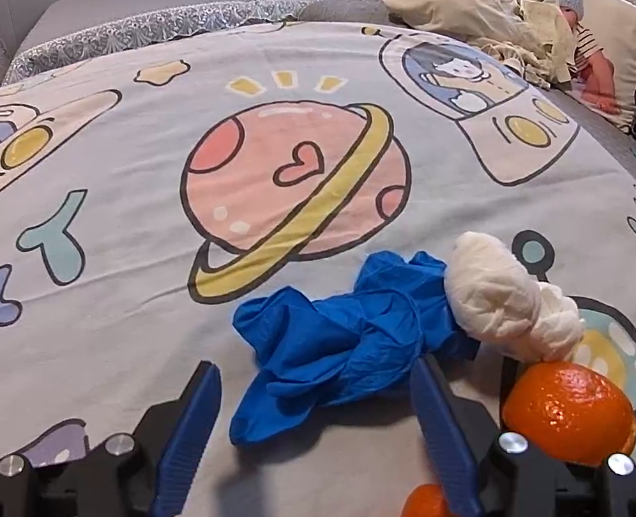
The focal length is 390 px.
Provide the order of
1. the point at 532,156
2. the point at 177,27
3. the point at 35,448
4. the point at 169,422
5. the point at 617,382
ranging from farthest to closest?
the point at 177,27
the point at 532,156
the point at 617,382
the point at 35,448
the point at 169,422

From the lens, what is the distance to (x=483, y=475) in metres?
0.07

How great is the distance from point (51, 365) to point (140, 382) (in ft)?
0.15

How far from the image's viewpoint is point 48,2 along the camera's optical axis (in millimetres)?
1290

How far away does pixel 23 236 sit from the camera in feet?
0.60

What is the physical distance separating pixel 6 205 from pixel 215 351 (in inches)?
7.35

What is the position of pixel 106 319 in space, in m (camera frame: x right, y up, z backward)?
(-0.096, -0.027, -0.159)

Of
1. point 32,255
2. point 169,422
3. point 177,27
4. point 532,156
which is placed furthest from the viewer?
point 177,27

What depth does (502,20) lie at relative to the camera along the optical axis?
78.6 cm

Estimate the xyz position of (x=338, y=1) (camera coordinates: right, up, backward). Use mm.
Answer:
(68, 829, -1071)

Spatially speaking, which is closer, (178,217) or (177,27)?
(178,217)

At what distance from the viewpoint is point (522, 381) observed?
0.14 meters

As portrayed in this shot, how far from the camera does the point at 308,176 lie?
0.23 m

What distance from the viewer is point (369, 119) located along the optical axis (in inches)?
11.32

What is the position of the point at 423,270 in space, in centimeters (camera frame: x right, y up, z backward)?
(4.5, -0.5, -16.5)

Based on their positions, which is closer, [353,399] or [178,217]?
[353,399]

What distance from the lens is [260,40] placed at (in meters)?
0.38

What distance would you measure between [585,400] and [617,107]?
101.6cm

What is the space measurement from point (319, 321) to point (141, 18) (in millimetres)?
1200

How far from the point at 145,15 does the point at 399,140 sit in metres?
1.09

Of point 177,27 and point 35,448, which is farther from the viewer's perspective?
point 177,27

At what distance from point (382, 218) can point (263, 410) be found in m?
0.13

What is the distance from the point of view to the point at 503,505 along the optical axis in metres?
0.06
